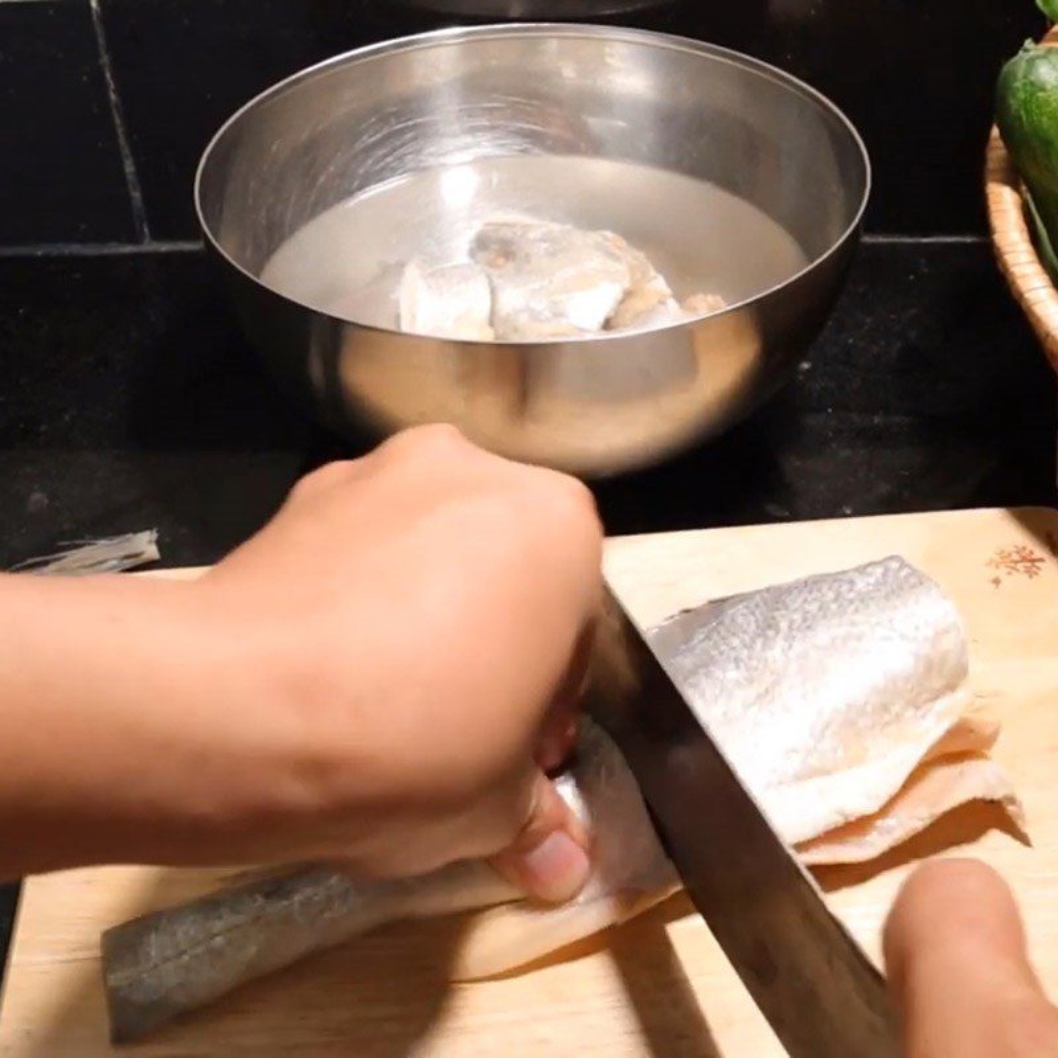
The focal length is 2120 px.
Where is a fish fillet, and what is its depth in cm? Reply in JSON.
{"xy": [783, 730], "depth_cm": 63.2}
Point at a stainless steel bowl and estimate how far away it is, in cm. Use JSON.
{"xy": [538, 115], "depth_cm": 84.1}
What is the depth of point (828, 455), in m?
0.778
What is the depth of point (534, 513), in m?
0.530
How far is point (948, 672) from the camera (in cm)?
64.7
